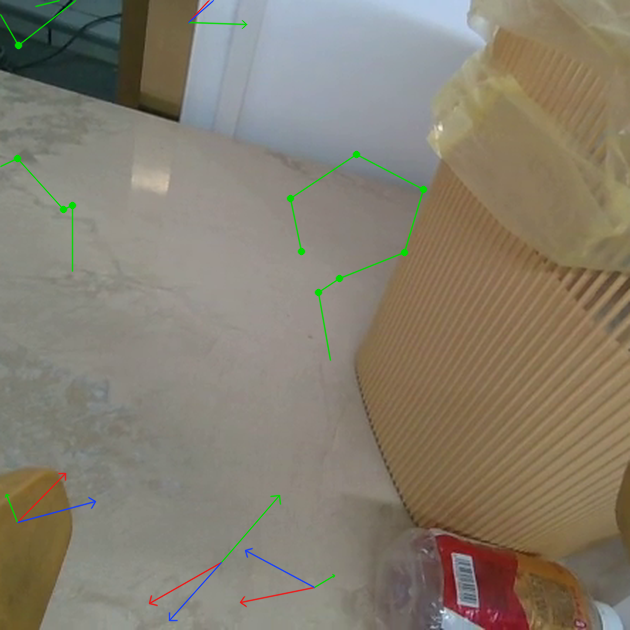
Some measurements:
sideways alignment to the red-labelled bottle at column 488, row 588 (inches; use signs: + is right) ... +3.0
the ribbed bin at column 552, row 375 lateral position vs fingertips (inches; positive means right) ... +3.7
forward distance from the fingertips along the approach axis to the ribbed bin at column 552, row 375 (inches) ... 5.1
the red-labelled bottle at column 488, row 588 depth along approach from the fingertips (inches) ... 4.3
